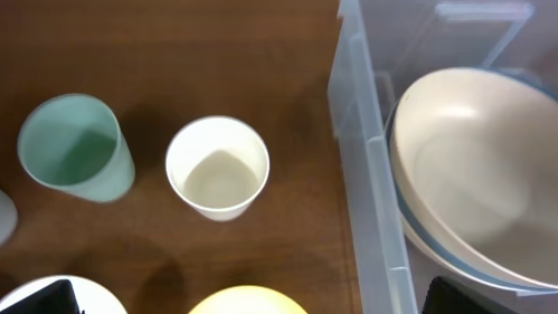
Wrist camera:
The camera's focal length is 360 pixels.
the spot at pixel column 112, row 291 depth: 0.305 m.
the spot at pixel column 82, row 110 range from camera: 0.293 m.
the spot at pixel column 282, row 265 distance from lens: 0.330 m.
